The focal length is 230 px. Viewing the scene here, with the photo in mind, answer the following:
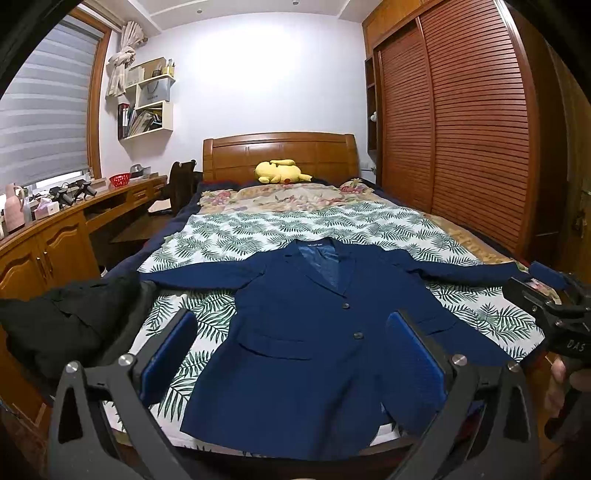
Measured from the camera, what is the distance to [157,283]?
0.517 m

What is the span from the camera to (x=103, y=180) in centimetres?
133.1

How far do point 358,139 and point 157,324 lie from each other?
2.265m

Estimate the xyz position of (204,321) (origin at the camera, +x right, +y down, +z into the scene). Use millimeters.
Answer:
(-189, 160, 438)

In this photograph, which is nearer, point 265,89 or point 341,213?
point 341,213

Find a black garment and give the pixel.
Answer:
[70,317]

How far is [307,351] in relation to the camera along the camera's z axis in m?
0.344

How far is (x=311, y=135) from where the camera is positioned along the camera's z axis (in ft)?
6.387

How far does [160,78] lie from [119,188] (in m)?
1.103

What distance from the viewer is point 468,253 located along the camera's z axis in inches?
24.20

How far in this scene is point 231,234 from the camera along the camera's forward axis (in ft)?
3.075

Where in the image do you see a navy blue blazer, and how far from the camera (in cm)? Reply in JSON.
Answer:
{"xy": [306, 332], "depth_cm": 39.2}

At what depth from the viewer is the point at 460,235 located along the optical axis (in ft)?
2.347

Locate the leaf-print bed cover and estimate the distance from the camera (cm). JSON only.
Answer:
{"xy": [295, 229], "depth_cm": 98.1}

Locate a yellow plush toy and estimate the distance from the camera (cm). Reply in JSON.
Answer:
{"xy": [280, 171], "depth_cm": 179.2}

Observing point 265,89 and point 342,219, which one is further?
point 265,89

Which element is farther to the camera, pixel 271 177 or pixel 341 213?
pixel 271 177

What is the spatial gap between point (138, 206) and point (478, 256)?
2.100 m

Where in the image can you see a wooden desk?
(55, 229)

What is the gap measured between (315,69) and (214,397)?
96.49 inches

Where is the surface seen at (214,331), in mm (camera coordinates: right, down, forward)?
(-157, 171, 410)

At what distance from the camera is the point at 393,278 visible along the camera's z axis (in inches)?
21.61
